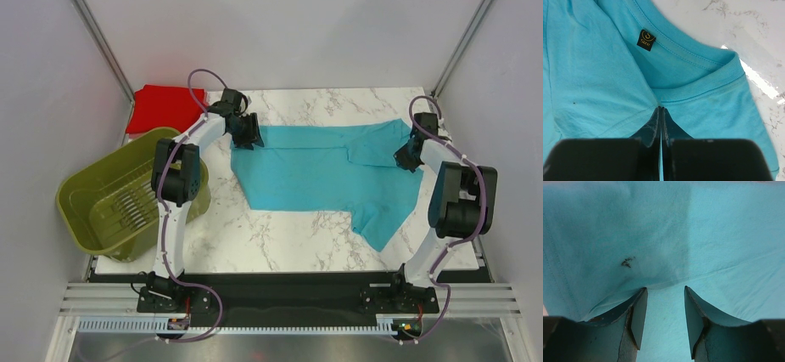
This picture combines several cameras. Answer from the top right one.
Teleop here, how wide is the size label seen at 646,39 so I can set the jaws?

Approximately 1.6 cm.

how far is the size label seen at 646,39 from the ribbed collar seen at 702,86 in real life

It's about 7.6 cm.

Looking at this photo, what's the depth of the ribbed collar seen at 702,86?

I'd estimate 15.8 cm.

